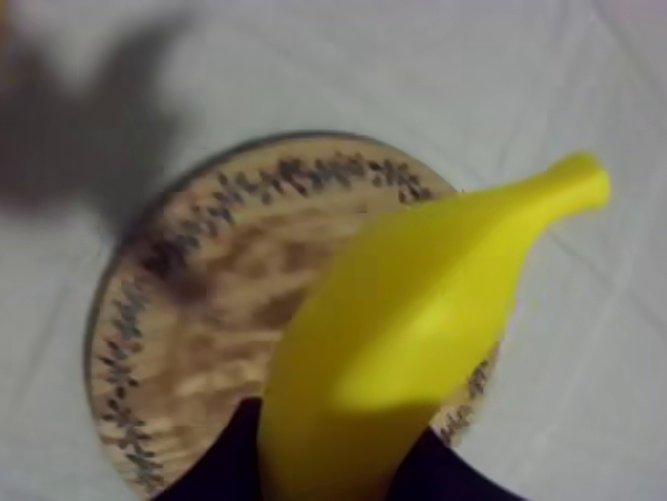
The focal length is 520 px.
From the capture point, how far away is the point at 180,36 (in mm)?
258

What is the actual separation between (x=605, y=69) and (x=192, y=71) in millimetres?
352

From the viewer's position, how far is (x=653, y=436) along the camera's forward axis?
579mm

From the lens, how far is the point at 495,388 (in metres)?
0.409

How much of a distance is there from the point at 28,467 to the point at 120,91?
9.47 inches

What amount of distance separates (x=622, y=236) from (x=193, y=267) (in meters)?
0.395

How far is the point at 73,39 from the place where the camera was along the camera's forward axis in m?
0.233

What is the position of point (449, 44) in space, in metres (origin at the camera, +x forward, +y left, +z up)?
(0.326, -0.080, 0.140)

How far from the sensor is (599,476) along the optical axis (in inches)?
21.15

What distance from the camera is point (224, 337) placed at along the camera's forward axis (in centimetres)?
30.7

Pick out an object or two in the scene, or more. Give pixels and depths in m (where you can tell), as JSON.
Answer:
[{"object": "wooden board", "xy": [199, 313], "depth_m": 0.297}, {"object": "banana", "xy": [410, 333]}]

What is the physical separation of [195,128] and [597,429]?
51.5 cm

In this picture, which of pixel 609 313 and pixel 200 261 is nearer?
pixel 200 261

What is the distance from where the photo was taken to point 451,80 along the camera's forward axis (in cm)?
33.2

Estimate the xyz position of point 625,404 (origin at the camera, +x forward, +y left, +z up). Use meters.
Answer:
(0.518, -0.345, -0.179)

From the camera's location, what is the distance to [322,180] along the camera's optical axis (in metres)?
0.306

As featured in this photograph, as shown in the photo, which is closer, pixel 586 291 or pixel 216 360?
pixel 216 360
